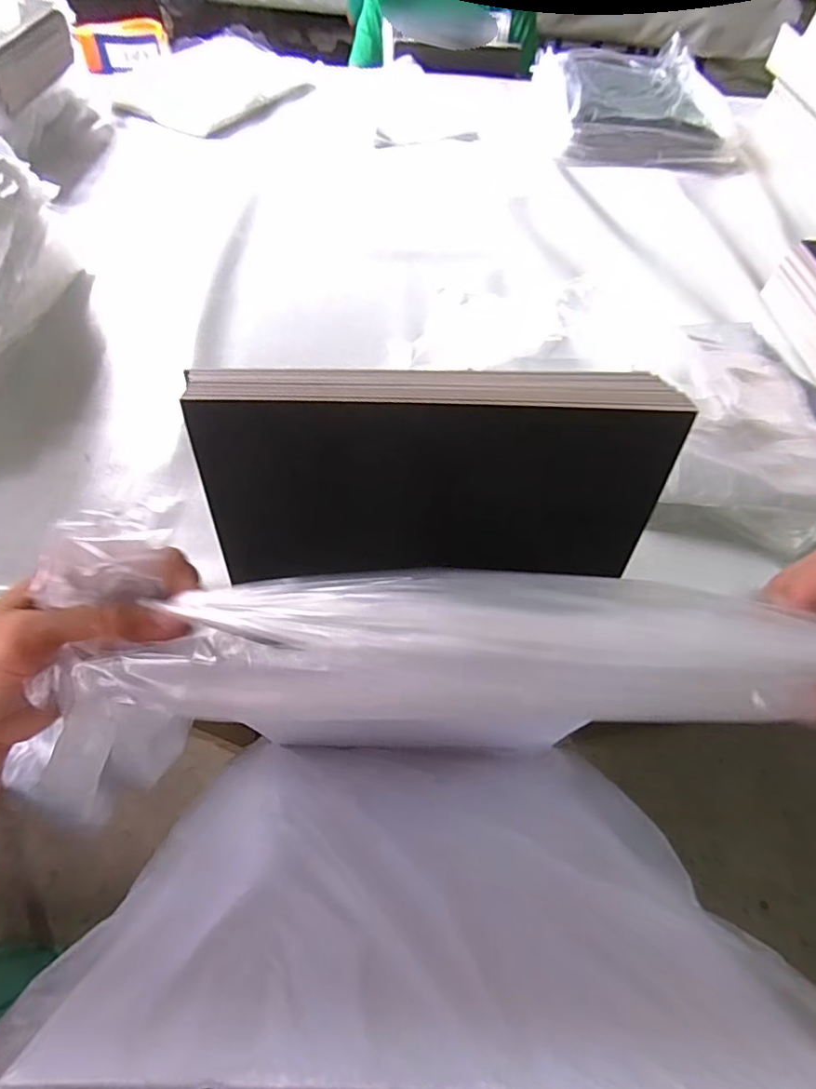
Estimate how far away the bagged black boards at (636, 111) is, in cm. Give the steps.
Opposite edges: (532, 103), (728, 103)
Physical size ≈ 35.5 cm
Size in the image = 728 - 532 = 196 px
Focal length ≈ 540 px
Distance = focal length × physical size / size in the image = 540 × 35.5 / 196 = 97.8 cm
